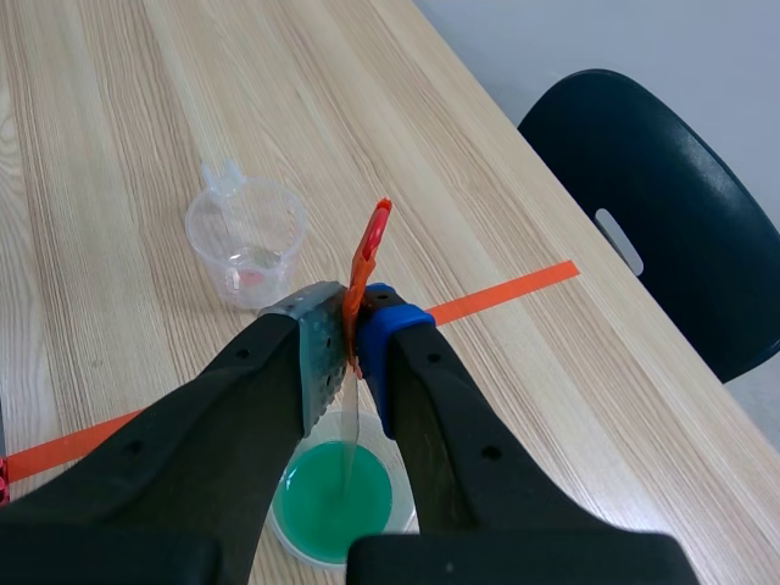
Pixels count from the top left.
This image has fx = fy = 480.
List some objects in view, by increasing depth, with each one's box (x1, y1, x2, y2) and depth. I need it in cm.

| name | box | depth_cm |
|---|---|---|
| orange tape strip | [7, 261, 579, 483] | 33.9 |
| cup with green liquid | [268, 410, 414, 569] | 35.8 |
| clear plastic measuring cup | [185, 160, 306, 310] | 46.5 |
| dark blue chair | [518, 69, 780, 381] | 52.5 |

